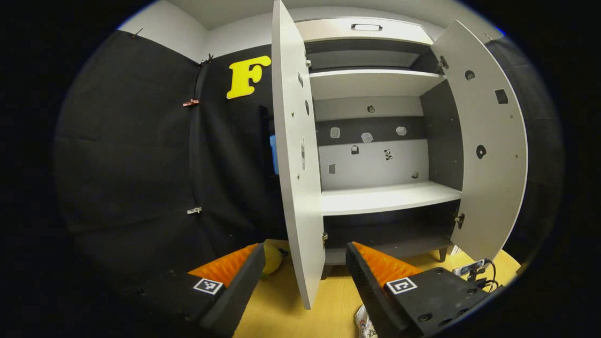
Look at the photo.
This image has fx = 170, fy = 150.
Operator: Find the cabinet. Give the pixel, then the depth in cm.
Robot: (384, 198), 48.8 cm
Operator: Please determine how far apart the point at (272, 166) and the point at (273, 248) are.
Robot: The distance is about 46.5 cm.
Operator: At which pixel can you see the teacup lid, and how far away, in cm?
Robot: I can't see the teacup lid here.
